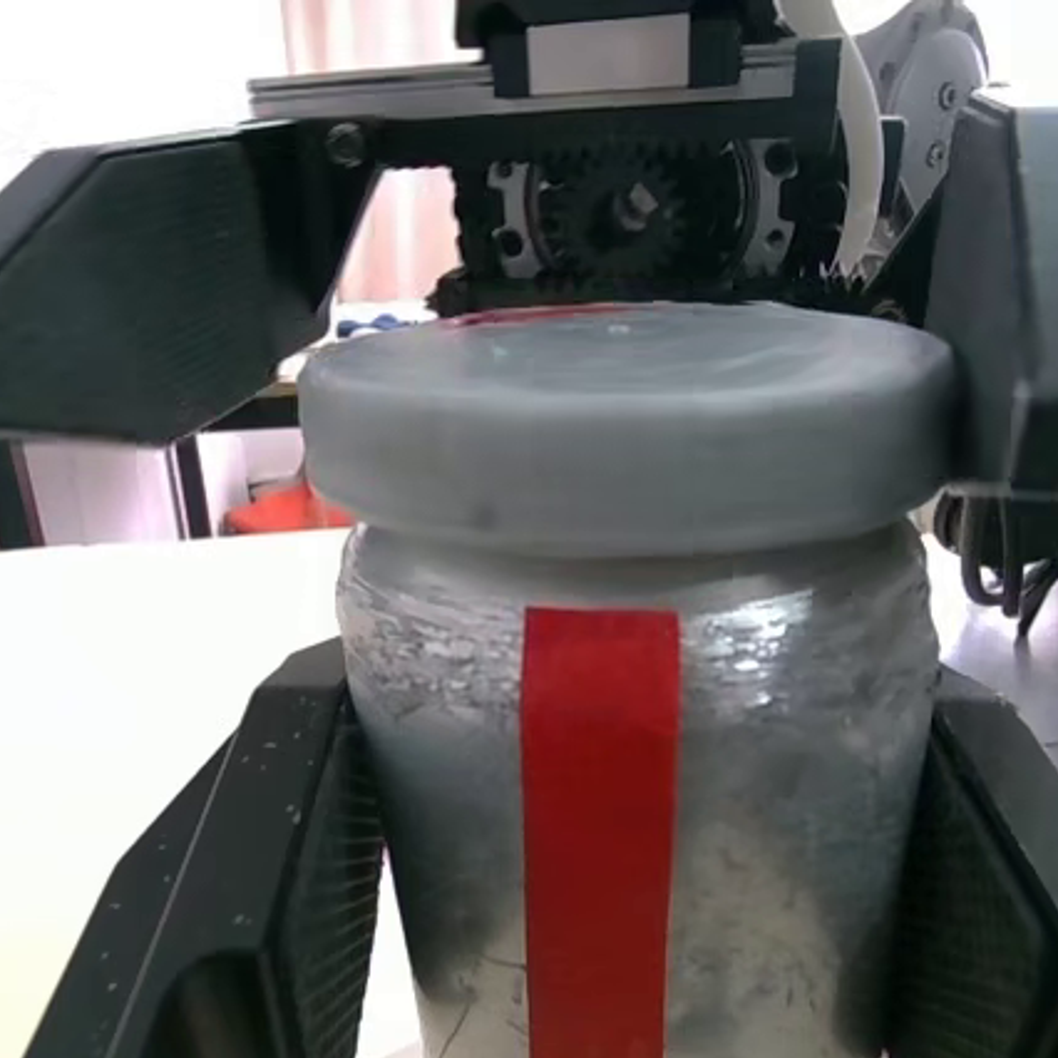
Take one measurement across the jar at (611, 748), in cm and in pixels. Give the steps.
Actual span ≈ 4.0 cm
Edge pixels: (371, 748), (922, 748)
Apparent span = 922 − 371 = 551 px
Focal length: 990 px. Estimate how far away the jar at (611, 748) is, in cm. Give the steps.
Depth = focal length × actual span / apparent span = 990 × 4.0 / 551 = 7.2 cm
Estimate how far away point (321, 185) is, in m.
0.121
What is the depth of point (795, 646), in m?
0.062
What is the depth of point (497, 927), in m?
0.070
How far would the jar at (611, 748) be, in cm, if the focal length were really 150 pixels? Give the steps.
Depth = focal length × actual span / apparent span = 150 × 4.0 / 551 = 1.1 cm
